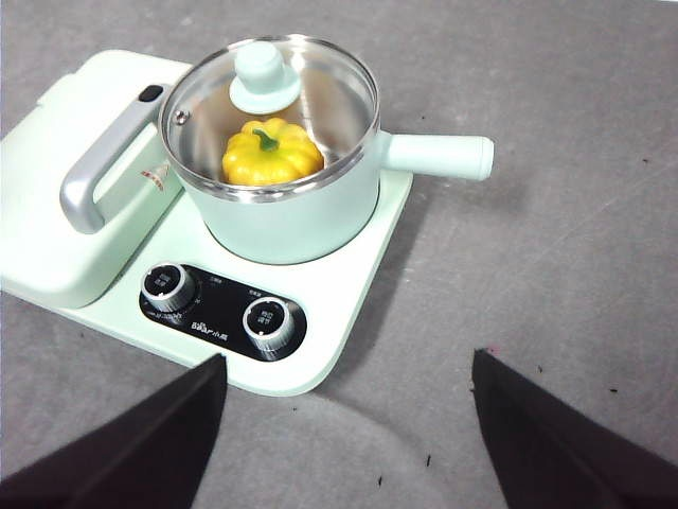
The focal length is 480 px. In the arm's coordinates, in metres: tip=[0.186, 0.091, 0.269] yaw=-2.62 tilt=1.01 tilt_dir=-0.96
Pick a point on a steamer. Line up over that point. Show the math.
Steamer: at (292, 217)
Spot straight below the gripper: below the picture
Error right in the picture ≈ -0.056 m
Error up in the picture ≈ 0.162 m
Picture right, in the arm's axes = (cos(yaw), sin(yaw)) = (cos(-2.62), sin(-2.62)) = (-0.867, -0.498)
Picture up, in the arm's axes = (-sin(yaw), cos(yaw)) = (0.498, -0.867)
Move = error right × picture right + error up × picture up = -0.056 × (-0.867, -0.498) + 0.162 × (0.498, -0.867) = (0.129, -0.113) m
New position = tip + move = (0.186, 0.091) + (0.129, -0.113) = (0.315, -0.022) m
Distance to move = √(0.129² + (-0.113)²) = 0.171 m
Lined up to begin with (within 0.02 m)? 0.171 ≥ 0.02, so no
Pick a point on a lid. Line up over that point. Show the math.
Lid: at (274, 109)
Spot straight below the gripper: below the picture
Error right in the picture ≈ -0.061 m
Error up in the picture ≈ 0.215 m
Picture right, in the arm's axes = (cos(yaw), sin(yaw)) = (cos(-2.62), sin(-2.62)) = (-0.867, -0.498)
Picture up, in the arm's axes = (-sin(yaw), cos(yaw)) = (0.498, -0.867)
Move = error right × picture right + error up × picture up = -0.061 × (-0.867, -0.498) + 0.215 × (0.498, -0.867) = (0.160, -0.156) m
New position = tip + move = (0.186, 0.091) + (0.160, -0.156) = (0.346, -0.065) m
Distance to move = √(0.160² + (-0.156)²) = 0.223 m
Lined up to begin with (within 0.02 m)? 0.223 ≥ 0.02, so no
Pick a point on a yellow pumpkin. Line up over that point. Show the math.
Yellow pumpkin: at (272, 155)
Spot straight below the gripper: below the picture
Error right in the picture ≈ -0.078 m
Error up in the picture ≈ 0.230 m
Picture right, in the arm's axes = (cos(yaw), sin(yaw)) = (cos(-2.62), sin(-2.62)) = (-0.867, -0.498)
Picture up, in the arm's axes = (-sin(yaw), cos(yaw)) = (0.498, -0.867)
Move = error right × picture right + error up × picture up = -0.078 × (-0.867, -0.498) + 0.230 × (0.498, -0.867) = (0.182, -0.161) m
New position = tip + move = (0.186, 0.091) + (0.182, -0.161) = (0.368, -0.070) m
Distance to move = √(0.182² + (-0.161)²) = 0.243 m
Lined up to begin with (within 0.02 m)? 0.243 ≥ 0.02, so no
